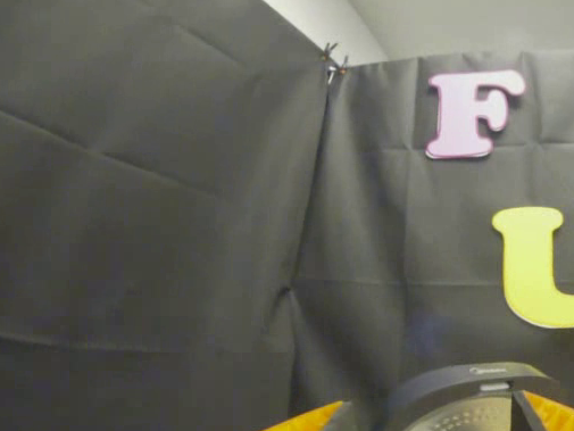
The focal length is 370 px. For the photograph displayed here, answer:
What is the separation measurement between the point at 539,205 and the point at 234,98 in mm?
897

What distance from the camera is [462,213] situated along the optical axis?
85.7cm

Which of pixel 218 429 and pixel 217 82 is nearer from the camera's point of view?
pixel 218 429

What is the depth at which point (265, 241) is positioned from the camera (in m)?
1.029

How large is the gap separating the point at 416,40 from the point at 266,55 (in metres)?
2.190

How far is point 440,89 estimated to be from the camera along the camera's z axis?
1057mm

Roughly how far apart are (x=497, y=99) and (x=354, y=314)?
0.843 m

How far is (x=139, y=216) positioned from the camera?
0.745 meters

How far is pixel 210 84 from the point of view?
933 millimetres

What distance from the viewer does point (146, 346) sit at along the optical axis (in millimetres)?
694

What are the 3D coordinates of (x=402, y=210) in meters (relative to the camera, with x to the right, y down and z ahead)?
(0.318, -0.014, 0.963)

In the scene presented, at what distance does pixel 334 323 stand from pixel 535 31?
2727 millimetres

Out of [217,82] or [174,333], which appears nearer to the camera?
[174,333]

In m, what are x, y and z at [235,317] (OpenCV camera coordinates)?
(-0.145, 0.284, 0.890)

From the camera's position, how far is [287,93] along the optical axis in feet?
3.890

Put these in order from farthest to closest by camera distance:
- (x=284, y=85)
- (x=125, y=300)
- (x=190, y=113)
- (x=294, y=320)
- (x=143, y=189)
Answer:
(x=284, y=85) → (x=294, y=320) → (x=190, y=113) → (x=143, y=189) → (x=125, y=300)

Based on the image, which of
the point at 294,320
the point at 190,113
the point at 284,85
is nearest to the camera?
the point at 190,113

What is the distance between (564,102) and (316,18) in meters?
1.850

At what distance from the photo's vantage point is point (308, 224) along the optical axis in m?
1.107

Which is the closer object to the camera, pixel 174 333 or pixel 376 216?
pixel 174 333

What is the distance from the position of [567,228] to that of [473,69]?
71.6 centimetres

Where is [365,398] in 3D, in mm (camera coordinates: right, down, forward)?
(161, 537, 821)

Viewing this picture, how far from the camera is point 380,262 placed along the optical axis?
37.06 inches
